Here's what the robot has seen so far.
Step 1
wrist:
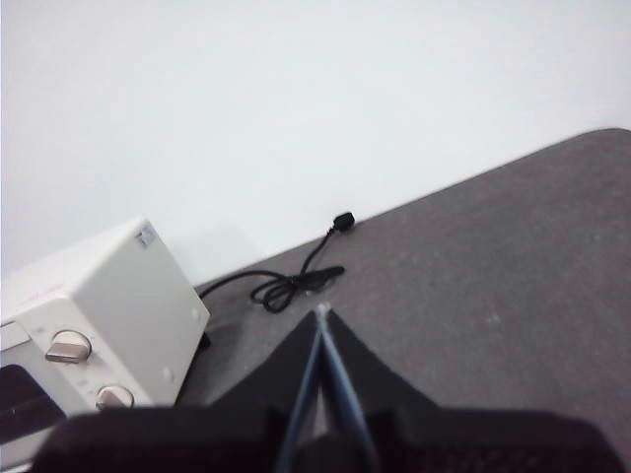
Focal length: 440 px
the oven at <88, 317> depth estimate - 43 cm
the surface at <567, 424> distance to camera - 6 cm
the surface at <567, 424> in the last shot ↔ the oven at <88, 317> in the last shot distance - 45 cm
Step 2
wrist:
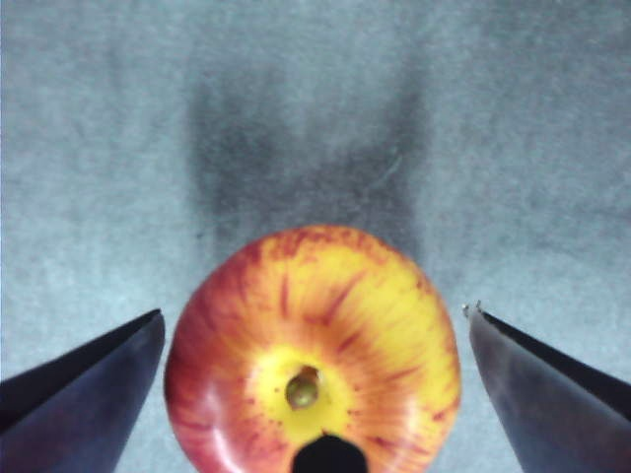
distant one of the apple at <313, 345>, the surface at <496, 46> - the surface at <496, 46>
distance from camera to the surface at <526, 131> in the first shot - 76 cm
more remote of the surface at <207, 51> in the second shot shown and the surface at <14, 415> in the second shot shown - the surface at <207, 51> in the second shot shown
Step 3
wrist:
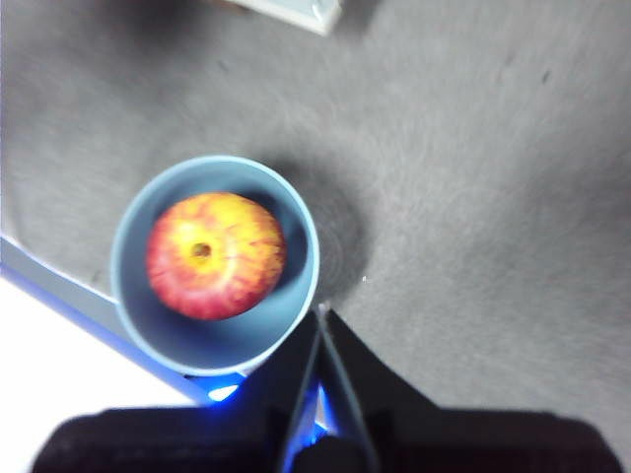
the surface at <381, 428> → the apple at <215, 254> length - 18 cm
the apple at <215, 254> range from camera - 24 cm
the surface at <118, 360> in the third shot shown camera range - 31 cm
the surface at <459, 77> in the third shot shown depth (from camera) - 29 cm
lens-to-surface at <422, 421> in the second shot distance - 10 cm
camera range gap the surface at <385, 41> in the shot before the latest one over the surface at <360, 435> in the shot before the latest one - 4 cm
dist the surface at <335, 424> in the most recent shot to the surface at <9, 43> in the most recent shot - 42 cm
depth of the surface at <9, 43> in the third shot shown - 37 cm
